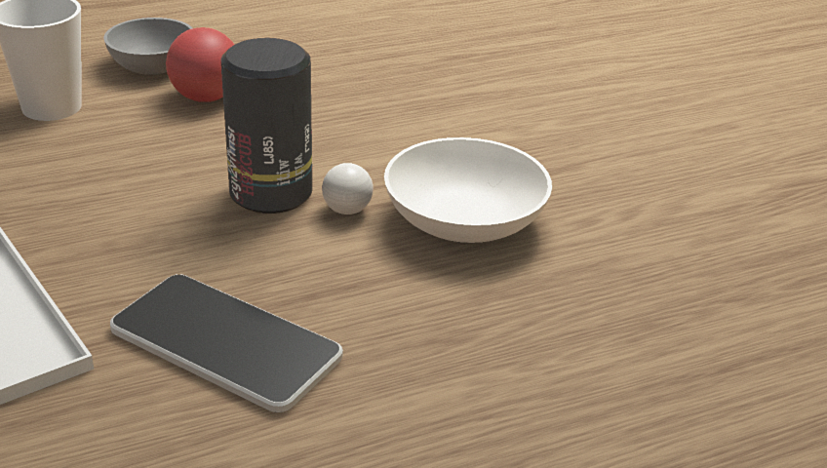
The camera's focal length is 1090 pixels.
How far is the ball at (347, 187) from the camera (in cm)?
83.4
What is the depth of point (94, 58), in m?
1.067
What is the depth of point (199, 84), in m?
0.963
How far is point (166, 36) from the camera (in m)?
1.076
